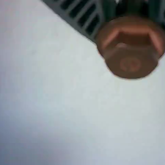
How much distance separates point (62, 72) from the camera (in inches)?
11.40

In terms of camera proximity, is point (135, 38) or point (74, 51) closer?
point (135, 38)

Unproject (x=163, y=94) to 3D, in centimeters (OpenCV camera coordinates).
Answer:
(14.5, 2.1, 27.5)

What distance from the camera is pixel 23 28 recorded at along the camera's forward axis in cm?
29.7

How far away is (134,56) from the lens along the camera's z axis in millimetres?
61

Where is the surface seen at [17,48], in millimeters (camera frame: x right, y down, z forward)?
(-120, -63, 296)

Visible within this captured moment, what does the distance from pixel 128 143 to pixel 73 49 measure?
0.638 ft

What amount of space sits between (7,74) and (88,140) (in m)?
0.191

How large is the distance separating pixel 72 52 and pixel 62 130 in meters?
0.143

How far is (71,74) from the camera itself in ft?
0.946

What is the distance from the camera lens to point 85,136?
11.04 inches

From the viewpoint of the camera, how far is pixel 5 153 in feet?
0.939

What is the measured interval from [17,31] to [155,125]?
30.3 cm

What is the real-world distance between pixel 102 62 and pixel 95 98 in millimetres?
67

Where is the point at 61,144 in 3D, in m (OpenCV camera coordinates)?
(-0.037, 0.111, 0.282)

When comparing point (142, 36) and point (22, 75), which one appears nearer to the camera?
point (142, 36)

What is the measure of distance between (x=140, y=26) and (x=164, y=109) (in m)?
0.256

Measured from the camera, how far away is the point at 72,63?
289 millimetres

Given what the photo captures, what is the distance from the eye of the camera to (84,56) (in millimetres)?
288

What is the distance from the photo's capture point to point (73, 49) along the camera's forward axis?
29.0 centimetres

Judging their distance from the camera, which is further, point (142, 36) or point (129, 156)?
point (129, 156)
